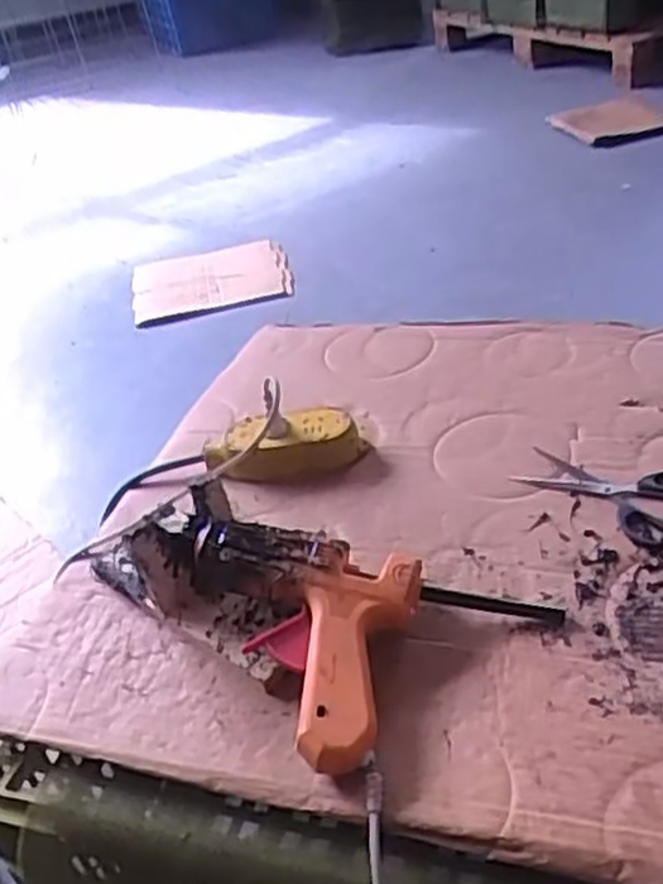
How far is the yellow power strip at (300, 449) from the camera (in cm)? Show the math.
Edges: (203, 459), (364, 438)
Real size ~ 14.4 cm
Size in pixels = sqrt((364 - 203)**2 + (459 - 438)**2) = 162 px
Focal length ~ 870 px
Distance = focal length * real size / size in pixels = 870 * 14.4 / 162 = 77.3 cm
